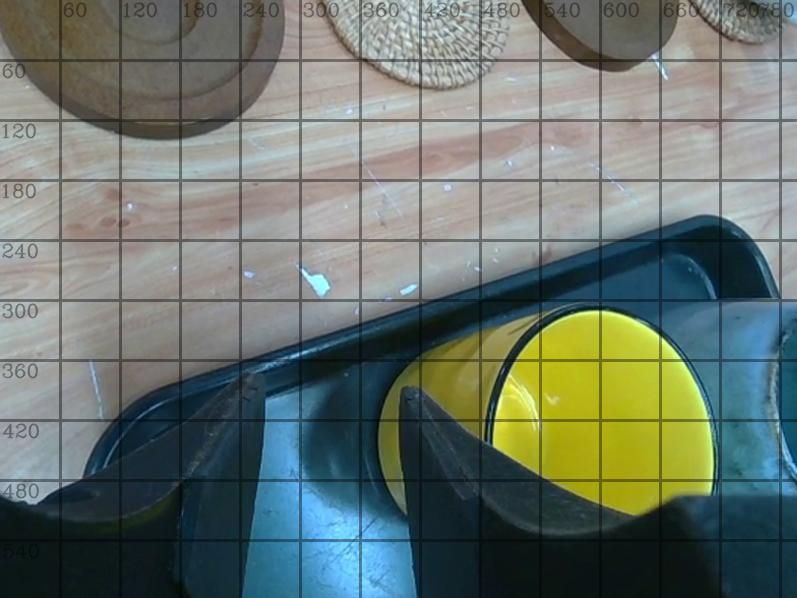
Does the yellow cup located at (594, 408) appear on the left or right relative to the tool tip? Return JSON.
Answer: {"answer": "right"}
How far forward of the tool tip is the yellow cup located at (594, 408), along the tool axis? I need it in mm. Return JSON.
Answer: {"answer_mm": 40}
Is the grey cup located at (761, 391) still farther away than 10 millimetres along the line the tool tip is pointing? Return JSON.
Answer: {"answer": true}
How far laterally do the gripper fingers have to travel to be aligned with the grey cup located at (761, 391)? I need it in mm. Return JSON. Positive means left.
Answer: {"left_mm": -148}
